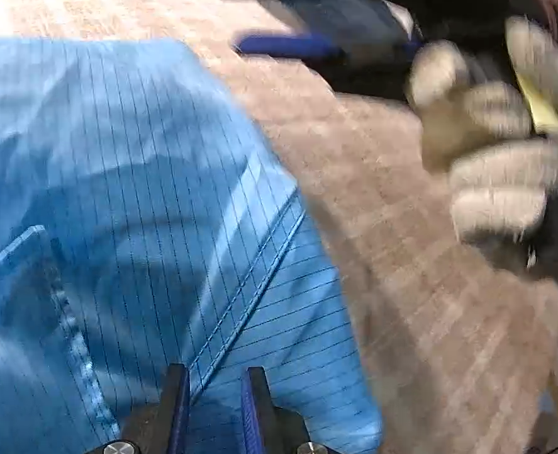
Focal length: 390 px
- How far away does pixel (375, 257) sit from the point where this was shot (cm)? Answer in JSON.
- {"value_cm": 26}
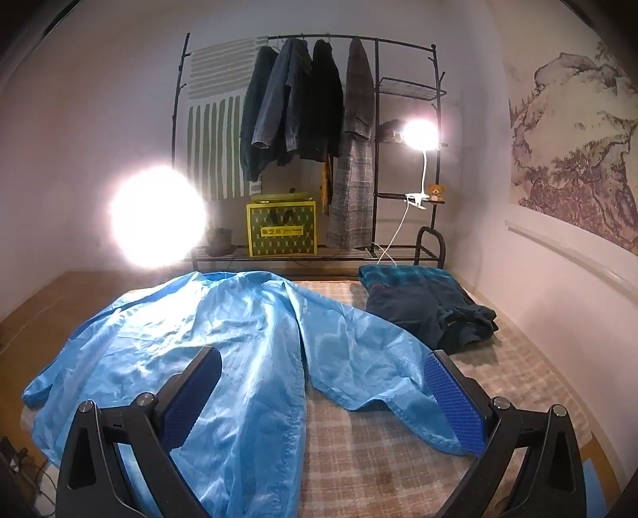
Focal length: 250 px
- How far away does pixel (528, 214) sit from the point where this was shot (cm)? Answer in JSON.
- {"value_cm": 81}
